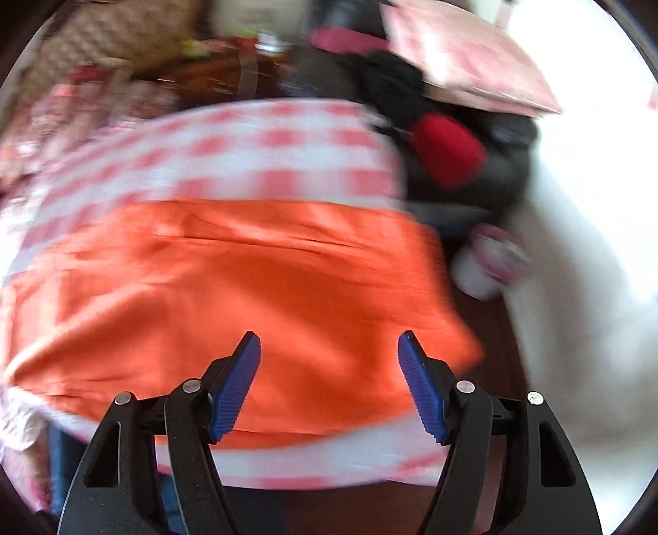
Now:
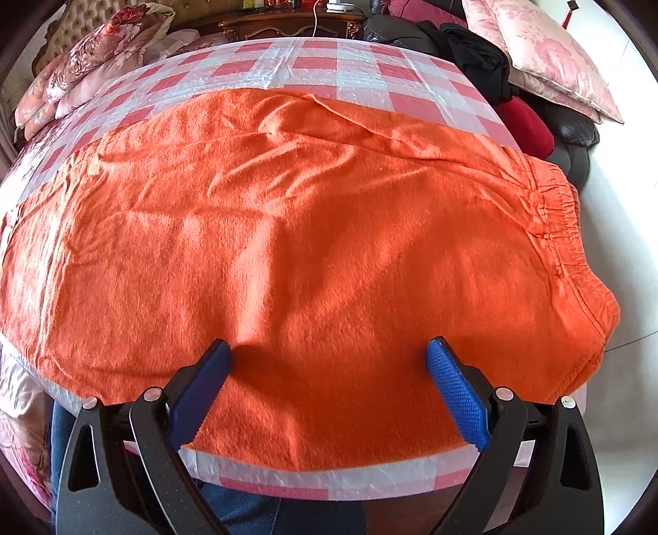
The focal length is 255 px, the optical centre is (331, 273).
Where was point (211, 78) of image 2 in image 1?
[136, 173]
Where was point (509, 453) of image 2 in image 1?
on the gripper
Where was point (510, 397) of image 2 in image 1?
on the gripper
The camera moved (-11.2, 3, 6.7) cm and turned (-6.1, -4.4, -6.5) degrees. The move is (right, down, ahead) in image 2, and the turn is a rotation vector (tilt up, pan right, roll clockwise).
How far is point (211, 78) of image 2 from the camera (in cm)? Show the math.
Same point in image 1: (136, 173)
Lens distortion: too large to triangulate
Depth ≈ 23.6 cm
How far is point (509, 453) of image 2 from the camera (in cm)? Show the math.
Same point in image 1: it moves with the camera, so can't triangulate
Depth ≈ 3.9 cm
